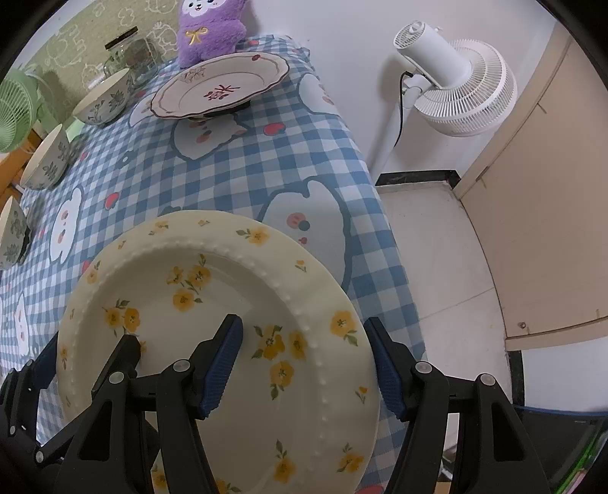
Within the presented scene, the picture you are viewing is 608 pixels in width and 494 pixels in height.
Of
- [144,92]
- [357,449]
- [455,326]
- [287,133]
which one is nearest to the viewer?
[357,449]

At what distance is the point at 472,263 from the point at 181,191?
118.0 cm

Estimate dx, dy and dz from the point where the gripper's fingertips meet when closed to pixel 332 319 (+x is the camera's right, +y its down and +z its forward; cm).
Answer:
(1.2, -1.1, -3.0)

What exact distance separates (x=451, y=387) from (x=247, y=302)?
0.105 m

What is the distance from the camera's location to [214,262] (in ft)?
0.399

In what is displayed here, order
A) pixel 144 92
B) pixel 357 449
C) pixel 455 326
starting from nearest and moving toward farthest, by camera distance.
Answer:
pixel 357 449
pixel 144 92
pixel 455 326

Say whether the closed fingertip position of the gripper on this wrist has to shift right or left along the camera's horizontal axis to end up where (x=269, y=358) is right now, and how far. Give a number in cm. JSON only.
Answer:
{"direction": "left", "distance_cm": 1.8}

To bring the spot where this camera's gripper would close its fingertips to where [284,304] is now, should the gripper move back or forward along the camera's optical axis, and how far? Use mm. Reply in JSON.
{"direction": "back", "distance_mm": 24}

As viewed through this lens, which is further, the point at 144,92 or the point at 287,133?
the point at 144,92

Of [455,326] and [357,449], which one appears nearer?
[357,449]

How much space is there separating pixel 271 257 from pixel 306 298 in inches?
1.06

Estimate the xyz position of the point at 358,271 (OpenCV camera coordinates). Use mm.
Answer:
(39, 7, 158)

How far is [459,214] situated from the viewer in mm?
995

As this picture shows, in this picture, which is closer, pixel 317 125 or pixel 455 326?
pixel 317 125

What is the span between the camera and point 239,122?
0.698 ft

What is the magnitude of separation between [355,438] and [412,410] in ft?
0.106

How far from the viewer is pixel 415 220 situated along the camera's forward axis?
3.224 ft

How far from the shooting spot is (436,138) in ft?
2.454

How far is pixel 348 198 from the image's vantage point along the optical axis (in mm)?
177

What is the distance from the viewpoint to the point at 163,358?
11.9cm

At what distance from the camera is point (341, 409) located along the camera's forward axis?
0.082 metres

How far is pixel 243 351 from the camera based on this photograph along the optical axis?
0.390 ft

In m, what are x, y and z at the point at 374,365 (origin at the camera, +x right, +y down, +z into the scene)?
(0.031, 0.045, 0.090)

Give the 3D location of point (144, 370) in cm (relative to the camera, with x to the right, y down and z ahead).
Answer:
(-10.3, 7.2, 11.5)

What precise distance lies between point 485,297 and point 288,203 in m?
1.135

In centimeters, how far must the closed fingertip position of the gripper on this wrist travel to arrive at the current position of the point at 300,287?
3.3

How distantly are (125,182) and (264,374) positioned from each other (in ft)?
0.799
